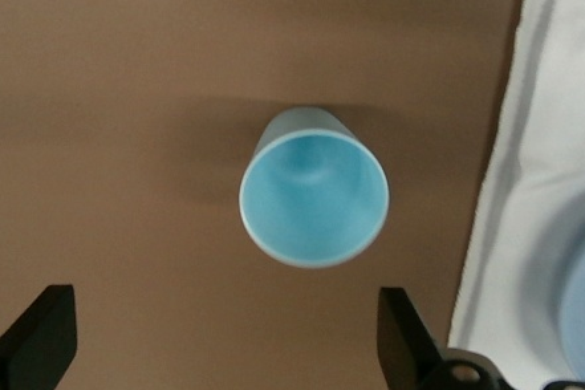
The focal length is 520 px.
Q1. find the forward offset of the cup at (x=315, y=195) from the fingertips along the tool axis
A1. approximately 0.168 metres

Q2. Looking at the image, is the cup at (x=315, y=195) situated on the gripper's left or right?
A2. right

